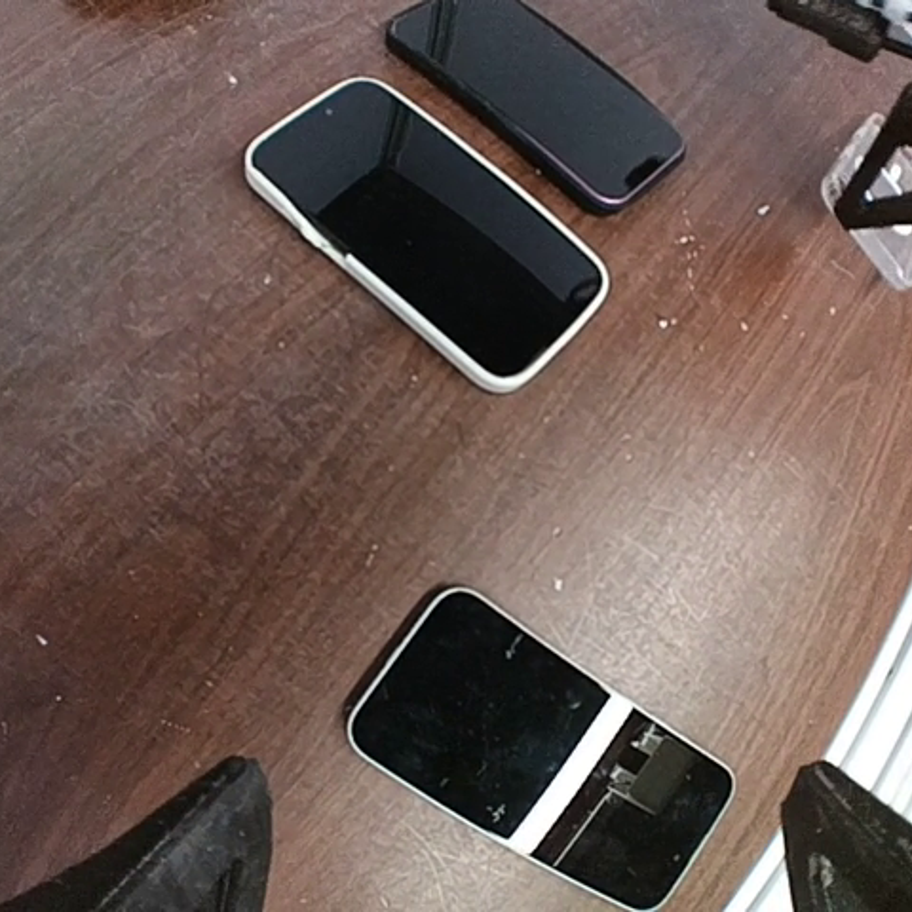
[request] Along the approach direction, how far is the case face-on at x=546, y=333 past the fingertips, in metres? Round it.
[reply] Around 0.18 m to go.
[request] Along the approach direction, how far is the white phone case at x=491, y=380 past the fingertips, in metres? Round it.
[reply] Around 0.16 m to go.
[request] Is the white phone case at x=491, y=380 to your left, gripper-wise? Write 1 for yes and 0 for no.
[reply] 1
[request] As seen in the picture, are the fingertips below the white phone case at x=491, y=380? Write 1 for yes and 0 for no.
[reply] 1.
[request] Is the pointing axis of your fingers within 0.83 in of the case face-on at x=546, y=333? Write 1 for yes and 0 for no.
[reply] 0
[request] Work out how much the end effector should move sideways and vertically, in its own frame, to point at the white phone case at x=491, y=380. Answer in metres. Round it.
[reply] It's 0.01 m left and 0.02 m up in the gripper's frame.
